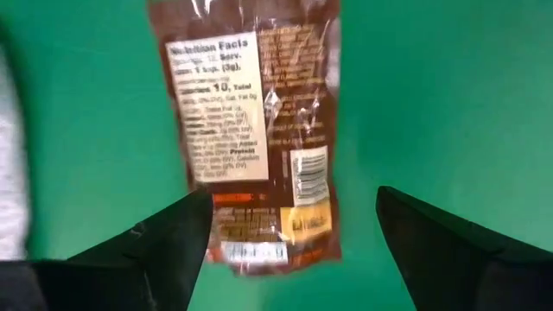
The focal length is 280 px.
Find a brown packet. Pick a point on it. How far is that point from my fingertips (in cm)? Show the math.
Where the fingertips would meet: pixel (302, 201), depth ≈ 10.9 cm
Brown packet: pixel (248, 50), depth ≈ 11.5 cm
Ahead = object depth - fingertip depth = 11.5 - 10.9 = 0.6 cm
Right of the fingertips ≈ -2.1 cm
Down from the fingertips ≈ -6.1 cm
Straight-line distance = √(ahead² + right² + down²) = √(0.6² + (-2.1)² + (-6.1)²) = 6.5 cm
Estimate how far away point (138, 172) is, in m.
0.15
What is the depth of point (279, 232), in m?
0.12
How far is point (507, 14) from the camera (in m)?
0.11
